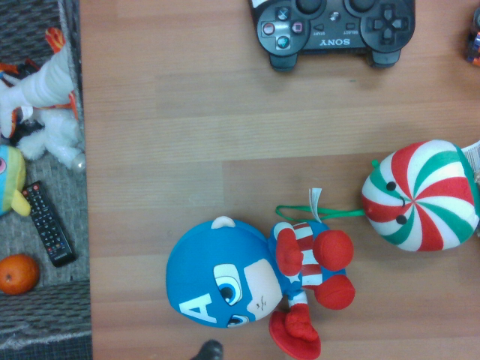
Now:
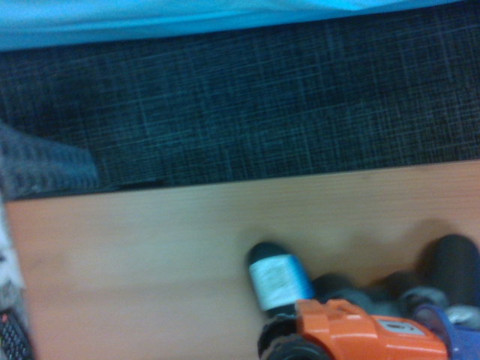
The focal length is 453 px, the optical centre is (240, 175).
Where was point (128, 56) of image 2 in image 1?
out of view
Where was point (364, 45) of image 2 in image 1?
out of view
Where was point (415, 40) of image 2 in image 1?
out of view
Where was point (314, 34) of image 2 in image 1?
out of view
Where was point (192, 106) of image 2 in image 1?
hidden
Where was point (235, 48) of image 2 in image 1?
out of view
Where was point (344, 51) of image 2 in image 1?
out of view
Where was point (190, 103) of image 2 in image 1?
hidden
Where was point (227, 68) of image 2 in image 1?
out of view
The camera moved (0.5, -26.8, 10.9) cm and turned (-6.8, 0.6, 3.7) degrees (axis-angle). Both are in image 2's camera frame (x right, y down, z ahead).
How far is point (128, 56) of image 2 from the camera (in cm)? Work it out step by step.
Match in image 1: out of view, so can't triangulate
Depth by eye ≈ 70.5 cm
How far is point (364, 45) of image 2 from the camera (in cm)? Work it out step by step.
Match in image 1: out of view, so can't triangulate
Depth by eye ≈ 69.3 cm
